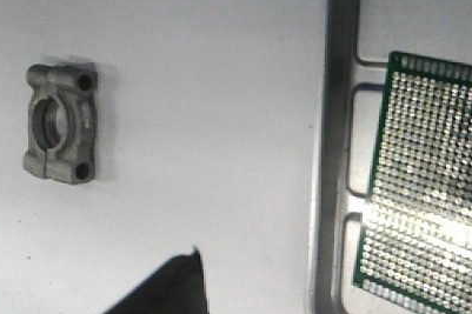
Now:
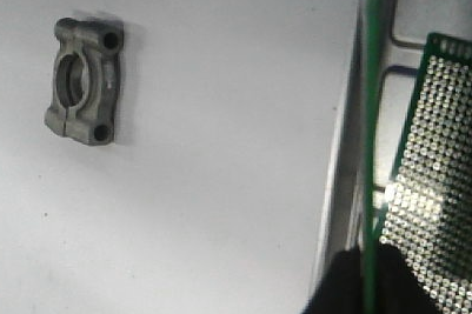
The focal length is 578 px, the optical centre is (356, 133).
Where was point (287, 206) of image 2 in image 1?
[274, 221]
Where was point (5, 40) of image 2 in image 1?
out of view
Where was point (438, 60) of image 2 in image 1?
[401, 75]
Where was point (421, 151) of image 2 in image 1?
[394, 157]
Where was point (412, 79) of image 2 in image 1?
[379, 94]
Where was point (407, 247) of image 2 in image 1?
[391, 245]
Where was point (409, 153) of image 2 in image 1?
[383, 160]
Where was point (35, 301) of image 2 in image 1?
out of view
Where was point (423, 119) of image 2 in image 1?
[392, 128]
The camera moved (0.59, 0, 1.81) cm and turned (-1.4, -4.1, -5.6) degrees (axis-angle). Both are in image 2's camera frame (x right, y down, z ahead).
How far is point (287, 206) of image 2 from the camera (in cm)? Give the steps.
In image 1: (274, 221)
Lens distortion: small
Without the rotation = (274, 221) rotated by (1.4, 4.1, 5.6) degrees = (309, 200)
Shift in x = 309 - 287 = 22 px
Pixels from centre = 309 - 356 = -47 px
Depth = (focal length × move right - pixels from centre × move ahead) / shift = (578 × 0.59 - (-47) × 1.81) / 22 = (341.02 - (-85.07)) / 22 = 426.09 / 22 = 19.4 cm
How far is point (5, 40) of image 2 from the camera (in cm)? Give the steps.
In image 1: out of view, so can't triangulate
Estimated depth ≈ 31.8 cm
